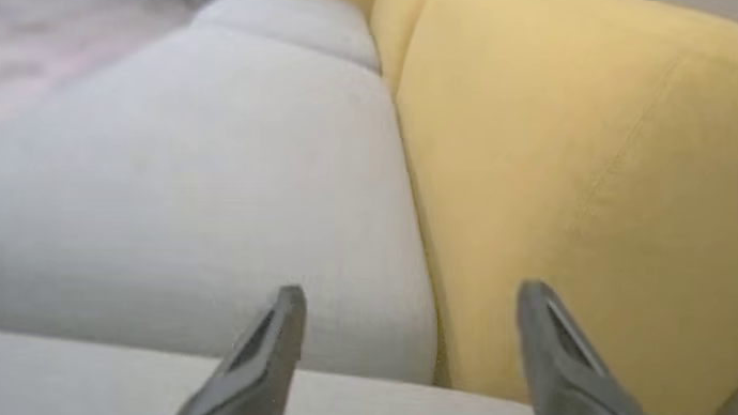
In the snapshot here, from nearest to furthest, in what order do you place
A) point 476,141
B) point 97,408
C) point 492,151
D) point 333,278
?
point 97,408
point 333,278
point 492,151
point 476,141

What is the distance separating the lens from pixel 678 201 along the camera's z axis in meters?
0.424

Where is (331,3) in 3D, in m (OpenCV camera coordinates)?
(-0.150, -0.821, 2.233)

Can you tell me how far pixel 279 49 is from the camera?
1.282m

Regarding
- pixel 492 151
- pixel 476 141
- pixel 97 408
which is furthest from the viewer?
pixel 476 141

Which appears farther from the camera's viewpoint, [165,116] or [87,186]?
[165,116]

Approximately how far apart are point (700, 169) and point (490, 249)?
0.218 m

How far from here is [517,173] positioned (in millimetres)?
550

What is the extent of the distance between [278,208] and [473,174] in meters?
0.249

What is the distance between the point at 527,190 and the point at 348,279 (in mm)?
203

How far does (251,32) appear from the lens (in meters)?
1.434

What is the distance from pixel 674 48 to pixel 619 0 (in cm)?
19.7

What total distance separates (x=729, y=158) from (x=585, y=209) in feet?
0.387

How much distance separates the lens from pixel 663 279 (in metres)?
0.452

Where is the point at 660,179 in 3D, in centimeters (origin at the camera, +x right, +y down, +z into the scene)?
(23.9, -2.4, 42.1)

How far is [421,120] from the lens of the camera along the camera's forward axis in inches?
40.44

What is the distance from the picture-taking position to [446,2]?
115.4 cm

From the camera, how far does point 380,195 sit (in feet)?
2.428

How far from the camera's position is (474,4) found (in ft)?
3.093

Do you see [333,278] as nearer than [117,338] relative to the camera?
No

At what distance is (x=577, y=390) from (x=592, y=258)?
0.414 metres

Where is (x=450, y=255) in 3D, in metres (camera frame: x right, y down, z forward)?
(0.106, 0.062, 0.675)
